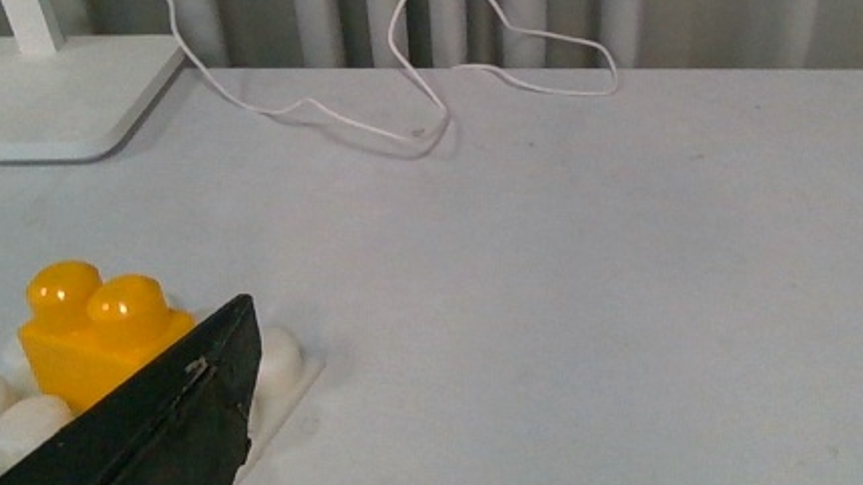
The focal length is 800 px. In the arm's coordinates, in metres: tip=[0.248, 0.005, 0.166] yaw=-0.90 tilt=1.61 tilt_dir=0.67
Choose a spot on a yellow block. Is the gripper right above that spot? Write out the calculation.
Yellow block: pixel (91, 333)
Where the gripper would land: below the picture
Error right in the picture ≈ -0.165 m
Error up in the picture ≈ 0.145 m
Picture right, in the arm's axes = (cos(yaw), sin(yaw)) = (cos(-0.90), sin(-0.90)) = (0.622, -0.783)
Picture up, in the arm's axes = (-sin(yaw), cos(yaw)) = (0.783, 0.622)
Move = error right × picture right + error up × picture up = -0.165 × (0.622, -0.783) + 0.145 × (0.783, 0.622) = (0.011, 0.219) m
Goal = tip + move = (0.248, 0.005) + (0.011, 0.219) = (0.259, 0.224) m
Length of the move = √(0.011² + 0.219²) = 0.219 m
Lined up (within 0.02 m)? 0.219 ≥ 0.02, so no
